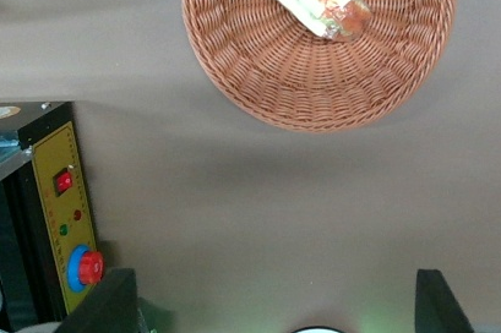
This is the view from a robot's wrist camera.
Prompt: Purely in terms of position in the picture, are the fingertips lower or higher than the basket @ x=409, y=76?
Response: The fingertips are lower in the picture.

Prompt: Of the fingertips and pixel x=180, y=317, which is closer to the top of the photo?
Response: The fingertips are nearer the top of the photo than pixel x=180, y=317.

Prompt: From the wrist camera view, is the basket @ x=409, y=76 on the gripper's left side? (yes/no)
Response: No

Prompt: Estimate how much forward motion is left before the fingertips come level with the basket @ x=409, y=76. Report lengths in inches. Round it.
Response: Around 15 inches to go.

